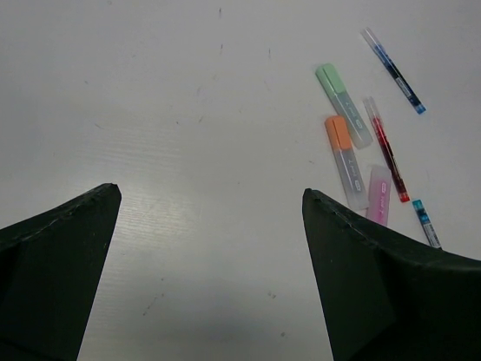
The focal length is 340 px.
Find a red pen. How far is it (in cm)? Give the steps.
Pixel: (375, 118)
Endpoints: (367, 97), (406, 200)
Size in pixels = √((406 − 367)² + (200 − 97)²) = 110 px
Physical size ≈ 14.0 cm
Distance = focal length × physical size ÷ size in pixels = 340 × 14.0 ÷ 110 = 43.3 cm
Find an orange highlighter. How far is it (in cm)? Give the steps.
Pixel: (337, 128)
Endpoints: (333, 116), (360, 209)
Size in pixels = √((360 − 333)² + (209 − 116)²) = 97 px
Physical size ≈ 11.7 cm
Distance = focal length × physical size ÷ size in pixels = 340 × 11.7 ÷ 97 = 41.0 cm
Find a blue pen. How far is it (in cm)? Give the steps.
Pixel: (367, 35)
Endpoints: (364, 30), (423, 112)
Size in pixels = √((423 − 364)² + (112 − 30)²) = 101 px
Physical size ≈ 14.0 cm
Distance = focal length × physical size ÷ size in pixels = 340 × 14.0 ÷ 101 = 47.1 cm
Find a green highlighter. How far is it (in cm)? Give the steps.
Pixel: (327, 75)
Endpoints: (322, 65), (365, 146)
Size in pixels = √((365 − 322)² + (146 − 65)²) = 92 px
Physical size ≈ 11.6 cm
Distance = focal length × physical size ÷ size in pixels = 340 × 11.6 ÷ 92 = 42.9 cm
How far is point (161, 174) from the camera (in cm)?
37.9
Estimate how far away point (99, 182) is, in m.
0.366
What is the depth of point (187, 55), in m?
0.425
